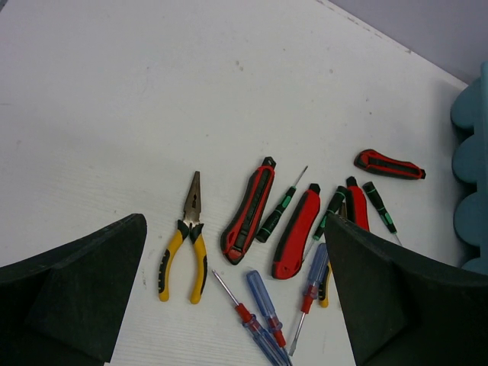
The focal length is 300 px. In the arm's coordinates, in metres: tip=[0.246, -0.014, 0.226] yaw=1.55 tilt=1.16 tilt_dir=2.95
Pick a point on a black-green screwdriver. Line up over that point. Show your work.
Black-green screwdriver: pixel (270, 224)
Going straight down, the gripper lands at: (173, 244)
Offset right in the image ≈ 0.128 m
Offset up in the image ≈ 0.030 m
Image right, in the arm's axes = (cos(yaw), sin(yaw)) = (cos(1.55), sin(1.55)) = (0.021, 1.000)
Image up, in the arm's axes = (-sin(yaw), cos(yaw)) = (-1.000, 0.021)
Move = offset right * image right + offset up * image up = 0.128 * (0.021, 1.000) + 0.030 * (-1.000, 0.021) = (-0.027, 0.129) m
Target = tip + move = (0.246, -0.014) + (-0.027, 0.129) = (0.219, 0.115) m
Distance to move = sqrt((-0.027)^2 + 0.129^2) = 0.132 m
Already lined up (within 0.02 m)? 0.132 >= 0.02, so no
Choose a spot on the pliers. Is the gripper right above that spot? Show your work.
Pliers: pixel (191, 225)
Going straight down, the gripper lands at: (173, 244)
Offset right in the image ≈ 0.021 m
Offset up in the image ≈ 0.023 m
Image right, in the arm's axes = (cos(yaw), sin(yaw)) = (cos(1.55), sin(1.55)) = (0.021, 1.000)
Image up, in the arm's axes = (-sin(yaw), cos(yaw)) = (-1.000, 0.021)
Move = offset right * image right + offset up * image up = 0.021 * (0.021, 1.000) + 0.023 * (-1.000, 0.021) = (-0.023, 0.021) m
Target = tip + move = (0.246, -0.014) + (-0.023, 0.021) = (0.223, 0.007) m
Distance to move = sqrt((-0.023)^2 + 0.021^2) = 0.031 m
Lined up (within 0.02 m)? 0.031 >= 0.02, so no
